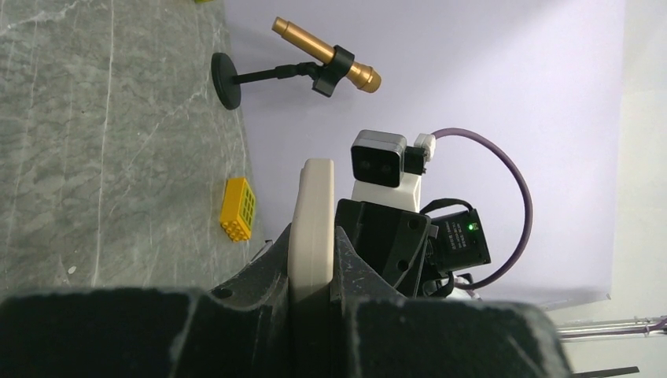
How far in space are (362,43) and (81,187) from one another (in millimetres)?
638

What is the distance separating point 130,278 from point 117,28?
0.275 meters

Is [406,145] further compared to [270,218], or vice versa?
[270,218]

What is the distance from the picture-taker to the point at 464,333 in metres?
0.032

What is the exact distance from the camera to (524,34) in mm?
746

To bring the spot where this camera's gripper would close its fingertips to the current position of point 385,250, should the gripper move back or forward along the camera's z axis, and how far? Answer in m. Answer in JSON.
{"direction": "forward", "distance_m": 0.114}

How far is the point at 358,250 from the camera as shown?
0.269 m

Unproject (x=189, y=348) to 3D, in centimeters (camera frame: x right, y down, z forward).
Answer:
(-1.6, 1.7, 3.7)

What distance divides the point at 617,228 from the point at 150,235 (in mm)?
1062

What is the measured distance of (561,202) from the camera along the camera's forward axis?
2.734 ft

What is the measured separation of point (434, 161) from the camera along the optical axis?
80.8 cm

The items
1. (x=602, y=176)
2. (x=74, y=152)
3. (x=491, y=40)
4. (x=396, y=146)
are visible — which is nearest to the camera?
(x=396, y=146)

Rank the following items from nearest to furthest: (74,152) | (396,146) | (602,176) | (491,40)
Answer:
(396,146) → (74,152) → (491,40) → (602,176)

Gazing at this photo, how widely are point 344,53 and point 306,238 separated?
0.597 m

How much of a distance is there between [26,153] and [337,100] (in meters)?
0.608

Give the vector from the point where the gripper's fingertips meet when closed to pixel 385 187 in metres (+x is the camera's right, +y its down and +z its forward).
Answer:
(0.051, -0.021, 0.138)

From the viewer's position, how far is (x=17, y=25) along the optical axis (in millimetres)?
263

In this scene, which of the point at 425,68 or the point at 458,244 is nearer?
the point at 458,244

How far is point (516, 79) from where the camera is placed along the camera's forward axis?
767 mm

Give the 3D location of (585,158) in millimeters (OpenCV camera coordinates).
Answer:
(610, -78, 809)

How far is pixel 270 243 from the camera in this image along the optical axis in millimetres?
829

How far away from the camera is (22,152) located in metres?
0.252

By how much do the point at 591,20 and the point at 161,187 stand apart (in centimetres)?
92.2

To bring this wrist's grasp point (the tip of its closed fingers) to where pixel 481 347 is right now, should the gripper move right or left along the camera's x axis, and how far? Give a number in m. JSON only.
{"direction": "right", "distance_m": 0.020}

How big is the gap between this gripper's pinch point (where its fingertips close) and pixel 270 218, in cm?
70.3

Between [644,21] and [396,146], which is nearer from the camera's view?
[396,146]

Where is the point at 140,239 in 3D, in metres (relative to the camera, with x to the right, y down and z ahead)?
(-0.210, 0.052, 0.369)
